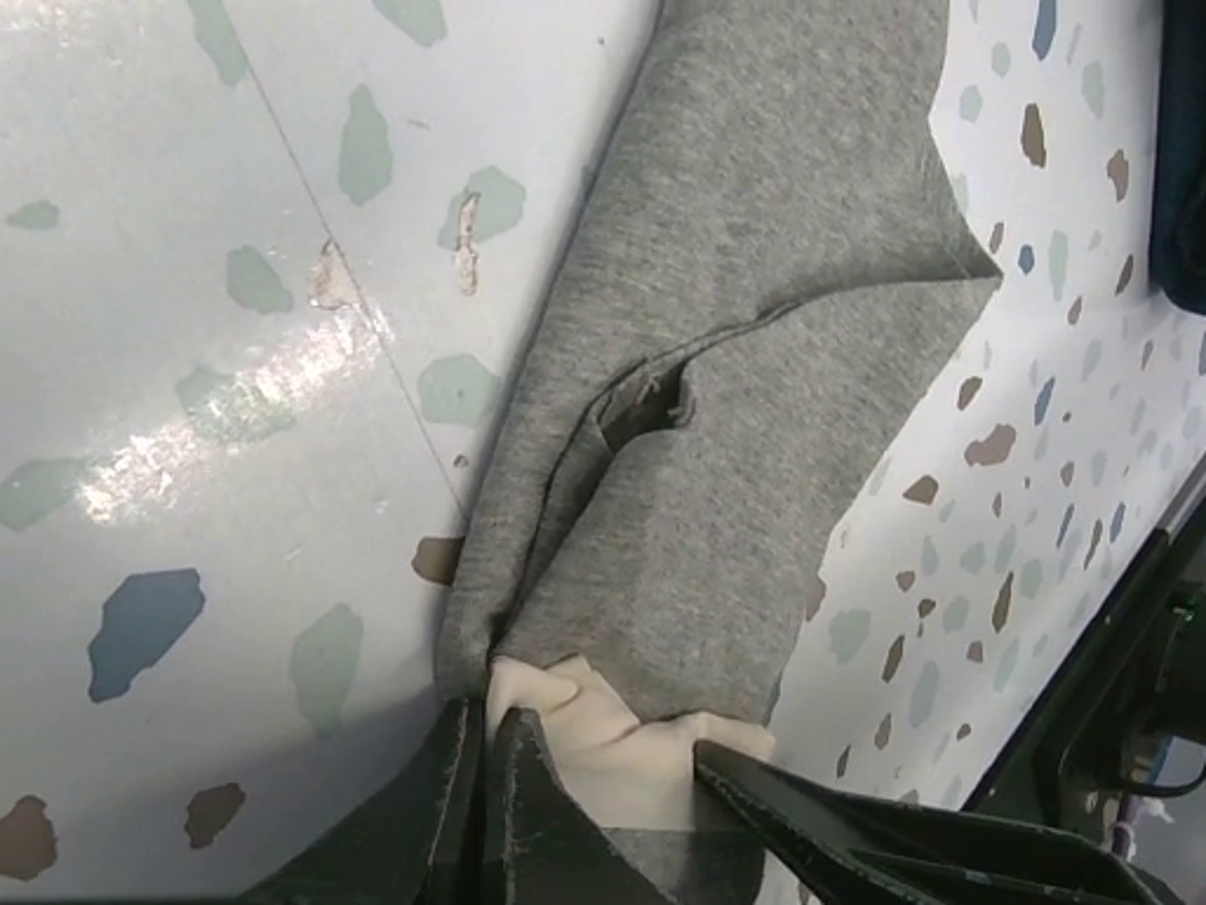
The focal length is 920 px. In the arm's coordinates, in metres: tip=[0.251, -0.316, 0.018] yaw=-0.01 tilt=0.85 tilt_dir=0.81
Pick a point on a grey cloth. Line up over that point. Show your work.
Grey cloth: at (774, 276)
Going straight down, the gripper lands at: (458, 704)
Offset right in the image ≈ 0.067 m
Offset up in the image ≈ 0.072 m
Image right, in the arm's axes = (cos(yaw), sin(yaw)) = (cos(-0.01), sin(-0.01)) = (1.000, -0.010)
Image up, in the arm's axes = (-sin(yaw), cos(yaw)) = (0.010, 1.000)
Move = offset right × image right + offset up × image up = 0.067 × (1.000, -0.010) + 0.072 × (0.010, 1.000) = (0.068, 0.071) m
Target = tip + move = (0.251, -0.316) + (0.068, 0.071) = (0.319, -0.245) m
Length of the move = √(0.068² + 0.071²) = 0.098 m
Lined up before the move (within 0.02 m)? 0.098 ≥ 0.02, so no
